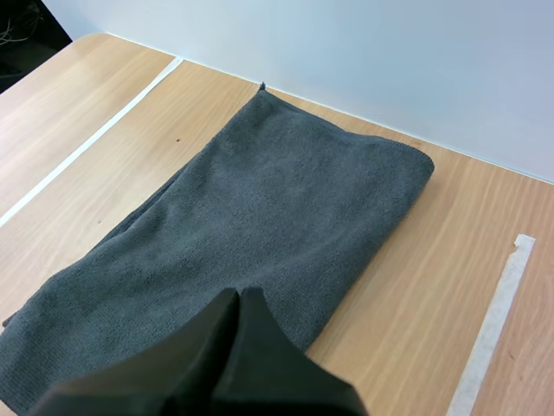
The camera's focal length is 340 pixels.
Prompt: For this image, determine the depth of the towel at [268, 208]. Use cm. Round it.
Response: ~30 centimeters

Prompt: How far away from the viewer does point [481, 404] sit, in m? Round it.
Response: ~0.21 meters

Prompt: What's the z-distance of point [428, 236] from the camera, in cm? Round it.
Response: ~27 centimeters

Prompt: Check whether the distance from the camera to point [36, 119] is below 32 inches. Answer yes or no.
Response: yes

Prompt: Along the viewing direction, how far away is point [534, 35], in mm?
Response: ~204 millimeters

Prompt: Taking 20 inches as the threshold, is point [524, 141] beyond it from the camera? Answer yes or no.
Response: no

